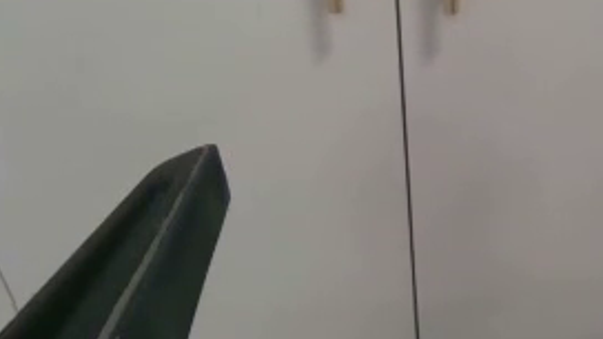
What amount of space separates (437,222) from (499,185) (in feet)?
0.204

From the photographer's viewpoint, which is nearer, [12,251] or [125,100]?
[125,100]

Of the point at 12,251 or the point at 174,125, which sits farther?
the point at 12,251

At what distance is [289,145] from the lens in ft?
1.891

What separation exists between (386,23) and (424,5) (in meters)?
0.029

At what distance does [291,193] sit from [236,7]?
156 millimetres

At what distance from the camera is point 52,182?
64.1 cm

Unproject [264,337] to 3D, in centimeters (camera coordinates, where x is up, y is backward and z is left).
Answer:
(-15.8, -69.5, 3.1)

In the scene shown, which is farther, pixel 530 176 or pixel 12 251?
pixel 12 251

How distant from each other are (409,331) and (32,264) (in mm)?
338

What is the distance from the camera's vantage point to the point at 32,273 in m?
0.701

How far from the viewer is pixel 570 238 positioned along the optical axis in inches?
22.44

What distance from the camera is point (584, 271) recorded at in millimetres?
585

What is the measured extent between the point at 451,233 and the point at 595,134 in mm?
145

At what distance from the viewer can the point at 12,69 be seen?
1.939ft

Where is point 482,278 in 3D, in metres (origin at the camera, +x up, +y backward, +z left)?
(-0.094, -0.609, -0.156)

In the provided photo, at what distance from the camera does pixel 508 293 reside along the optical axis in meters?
0.612

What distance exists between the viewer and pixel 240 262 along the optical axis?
0.648m

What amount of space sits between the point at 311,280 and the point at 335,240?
0.166ft

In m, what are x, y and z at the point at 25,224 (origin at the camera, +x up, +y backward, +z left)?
(-0.048, -0.672, 0.228)

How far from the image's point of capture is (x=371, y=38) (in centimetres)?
51.5
